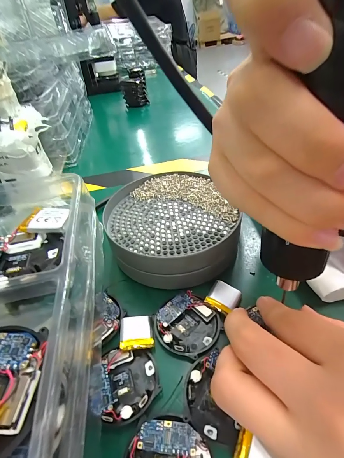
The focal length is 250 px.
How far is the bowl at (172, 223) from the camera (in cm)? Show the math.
Edge pixels: (102, 222), (241, 222)
Actual size ≈ 11.8 cm
Size in pixels = 241 - 102 = 139 px
Distance = focal length * actual size / size in pixels = 250 * 11.8 / 139 = 21.2 cm
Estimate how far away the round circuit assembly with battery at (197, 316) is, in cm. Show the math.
Edge pixels: (219, 280), (174, 354)
Actual size ≈ 6.0 cm
Size in pixels = sqrt((219 - 174)^2 + (354 - 280)^2) = 87 px
Distance = focal length * actual size / size in pixels = 250 * 6.0 / 87 = 17.2 cm
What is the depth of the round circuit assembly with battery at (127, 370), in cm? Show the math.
Edge pixels: (128, 316), (127, 424)
Actual size ≈ 6.5 cm
Size in pixels = sqrt((128 - 127)^2 + (424 - 316)^2) = 108 px
Distance = focal length * actual size / size in pixels = 250 * 6.5 / 108 = 15.0 cm
